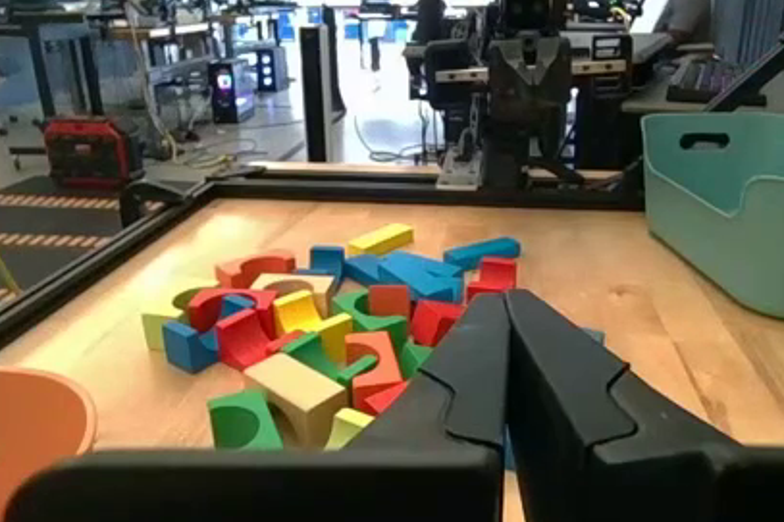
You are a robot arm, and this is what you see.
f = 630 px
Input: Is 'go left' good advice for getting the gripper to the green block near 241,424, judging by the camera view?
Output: yes
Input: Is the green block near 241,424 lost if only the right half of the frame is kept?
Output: yes
